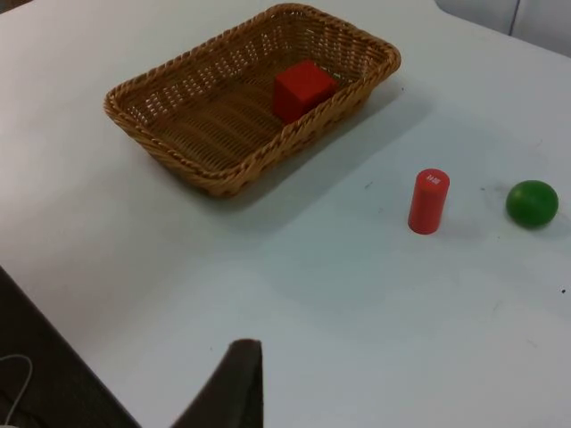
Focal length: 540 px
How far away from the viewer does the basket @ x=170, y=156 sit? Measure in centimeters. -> About 51.0 cm
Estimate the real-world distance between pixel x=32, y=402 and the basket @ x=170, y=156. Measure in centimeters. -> About 96.7 cm
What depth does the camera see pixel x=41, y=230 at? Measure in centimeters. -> About 53.9 cm
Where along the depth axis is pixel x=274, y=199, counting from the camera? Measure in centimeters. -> About 55.7 cm
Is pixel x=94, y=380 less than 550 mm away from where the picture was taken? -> Yes
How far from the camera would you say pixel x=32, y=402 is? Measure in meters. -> About 1.229 m
